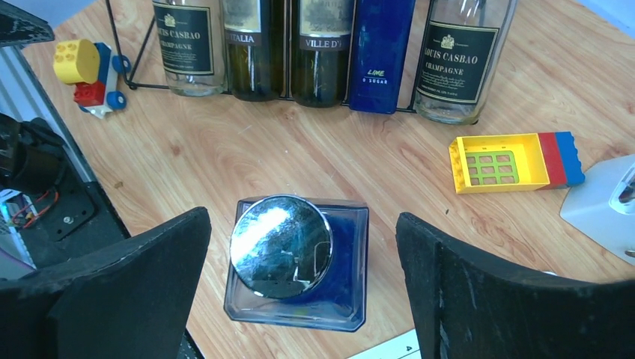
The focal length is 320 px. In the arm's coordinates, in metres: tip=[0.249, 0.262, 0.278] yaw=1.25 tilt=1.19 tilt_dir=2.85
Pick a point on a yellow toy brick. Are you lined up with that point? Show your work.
Yellow toy brick: at (76, 59)
Where the gripper would land if lowered straight down: (301, 216)
Error right in the picture ~ -0.325 m
Error up in the picture ~ 0.251 m
Picture right, in the arm's axes = (cos(yaw), sin(yaw)) = (cos(1.25), sin(1.25)) = (0.315, 0.949)
Picture up, in the arm's axes = (-sin(yaw), cos(yaw)) = (-0.949, 0.315)
Move = error right * picture right + error up * picture up = -0.325 * (0.315, 0.949) + 0.251 * (-0.949, 0.315) = (-0.341, -0.229) m
Goal = tip + move = (0.249, 0.262) + (-0.341, -0.229) = (-0.092, 0.033) m
Distance to move = sqrt((-0.341)**2 + (-0.229)**2) = 0.411 m
Lined up (within 0.02 m)? 0.411 >= 0.02, so no
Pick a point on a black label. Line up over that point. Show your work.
Black label: at (459, 45)
Where the gripper would land if lowered straight down: (301, 216)
Error right in the picture ~ 0.147 m
Error up in the picture ~ 0.205 m
Picture right, in the arm's axes = (cos(yaw), sin(yaw)) = (cos(1.25), sin(1.25)) = (0.315, 0.949)
Picture up, in the arm's axes = (-sin(yaw), cos(yaw)) = (-0.949, 0.315)
Move = error right * picture right + error up * picture up = 0.147 * (0.315, 0.949) + 0.205 * (-0.949, 0.315) = (-0.148, 0.204) m
Goal = tip + move = (0.249, 0.262) + (-0.148, 0.204) = (0.101, 0.466) m
Distance to move = sqrt((-0.148)**2 + 0.204**2) = 0.252 m
Lined up to begin with (within 0.02 m)? 0.252 >= 0.02, so no
